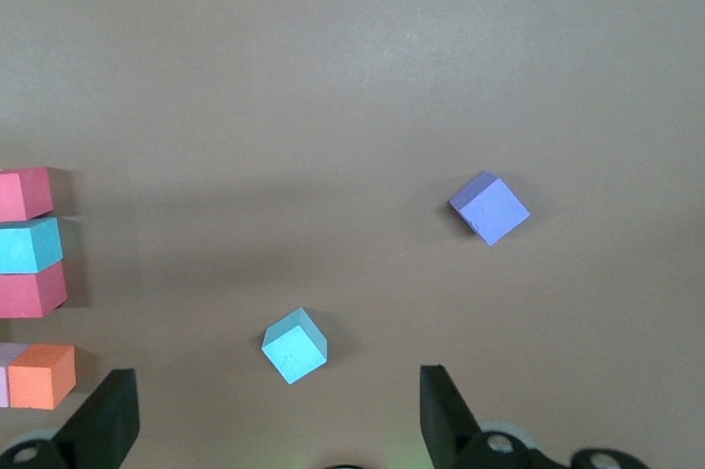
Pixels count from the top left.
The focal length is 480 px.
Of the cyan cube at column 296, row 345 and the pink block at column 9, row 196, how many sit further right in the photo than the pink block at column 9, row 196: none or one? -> One
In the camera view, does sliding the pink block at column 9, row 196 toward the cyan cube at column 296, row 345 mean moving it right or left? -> Right
